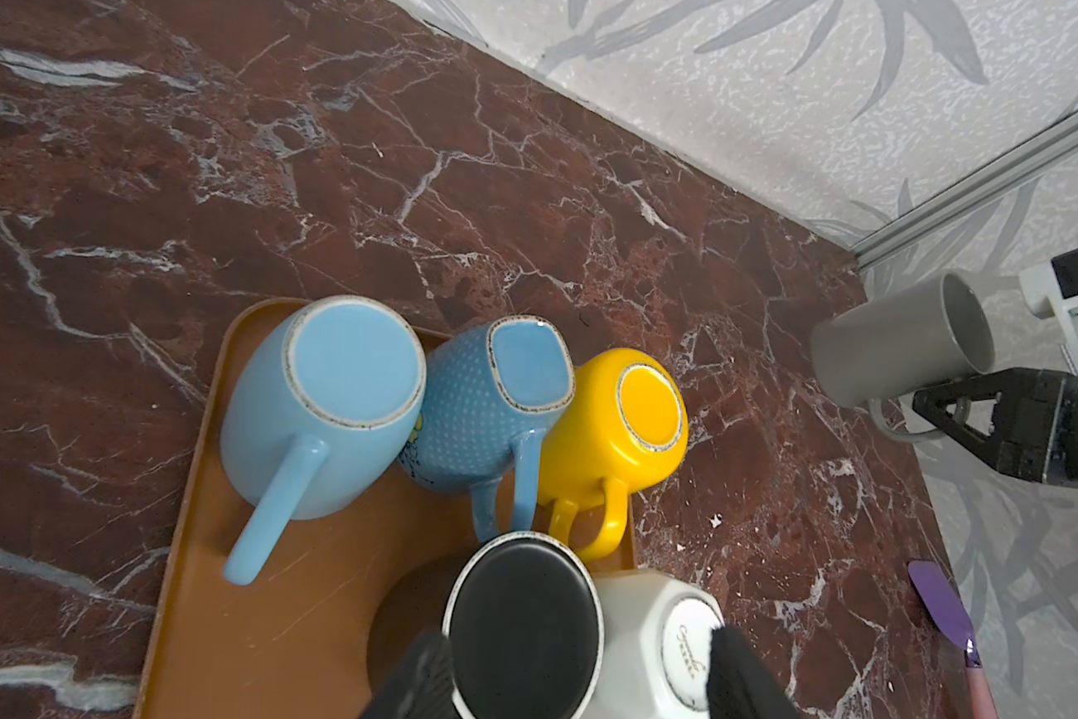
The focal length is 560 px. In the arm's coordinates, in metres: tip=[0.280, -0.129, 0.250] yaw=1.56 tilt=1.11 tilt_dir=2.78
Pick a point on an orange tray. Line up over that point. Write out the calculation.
Orange tray: pixel (254, 677)
Spot straight below the gripper: (281, 689)
Offset right in the picture ≈ -0.012 m
Offset up in the picture ≈ 0.005 m
Picture right, in the arm's axes = (cos(yaw), sin(yaw)) = (cos(1.56), sin(1.56)) = (0.011, 1.000)
Picture up, in the arm's axes = (-sin(yaw), cos(yaw)) = (-1.000, 0.011)
Move = offset right * picture right + offset up * picture up = -0.012 * (0.011, 1.000) + 0.005 * (-1.000, 0.011) = (-0.005, -0.012) m
Goal = tip + move = (0.280, -0.129) + (-0.005, -0.012) = (0.275, -0.141) m
Distance to move = sqrt((-0.005)^2 + (-0.012)^2) = 0.013 m
Lined up before moving (within 0.02 m)? 0.013 < 0.02, so yes
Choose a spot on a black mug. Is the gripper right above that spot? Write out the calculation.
Black mug: pixel (514, 601)
Spot straight below the gripper: (281, 689)
Offset right in the picture ≈ 0.069 m
Offset up in the picture ≈ 0.030 m
Picture right, in the arm's axes = (cos(yaw), sin(yaw)) = (cos(1.56), sin(1.56)) = (0.011, 1.000)
Picture up, in the arm's axes = (-sin(yaw), cos(yaw)) = (-1.000, 0.011)
Move = offset right * picture right + offset up * picture up = 0.069 * (0.011, 1.000) + 0.030 * (-1.000, 0.011) = (-0.029, 0.069) m
Goal = tip + move = (0.280, -0.129) + (-0.029, 0.069) = (0.251, -0.060) m
Distance to move = sqrt((-0.029)^2 + 0.069^2) = 0.075 m
Lined up (within 0.02 m)? 0.075 >= 0.02, so no
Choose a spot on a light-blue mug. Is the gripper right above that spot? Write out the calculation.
Light-blue mug: pixel (326, 397)
Spot straight below the gripper: (281, 689)
Offset right in the picture ≈ -0.026 m (measured parallel to the ground, though from here the point appears right of the landing spot)
Offset up in the picture ≈ 0.092 m
Picture right, in the arm's axes = (cos(yaw), sin(yaw)) = (cos(1.56), sin(1.56)) = (0.011, 1.000)
Picture up, in the arm's axes = (-sin(yaw), cos(yaw)) = (-1.000, 0.011)
Move = offset right * picture right + offset up * picture up = -0.026 * (0.011, 1.000) + 0.092 * (-1.000, 0.011) = (-0.092, -0.025) m
Goal = tip + move = (0.280, -0.129) + (-0.092, -0.025) = (0.188, -0.154) m
Distance to move = sqrt((-0.092)^2 + (-0.025)^2) = 0.095 m
Lined up (within 0.02 m)? 0.095 >= 0.02, so no
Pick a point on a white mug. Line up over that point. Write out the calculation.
White mug: pixel (646, 708)
Spot straight below the gripper: (281, 689)
Offset right in the picture ≈ 0.134 m
Offset up in the picture ≈ -0.009 m
Picture right, in the arm's axes = (cos(yaw), sin(yaw)) = (cos(1.56), sin(1.56)) = (0.011, 1.000)
Picture up, in the arm's axes = (-sin(yaw), cos(yaw)) = (-1.000, 0.011)
Move = offset right * picture right + offset up * picture up = 0.134 * (0.011, 1.000) + (-0.009) * (-1.000, 0.011) = (0.010, 0.134) m
Goal = tip + move = (0.280, -0.129) + (0.010, 0.134) = (0.290, 0.005) m
Distance to move = sqrt(0.010^2 + 0.134^2) = 0.134 m
Lined up before moving (within 0.02 m)? 0.134 >= 0.02, so no
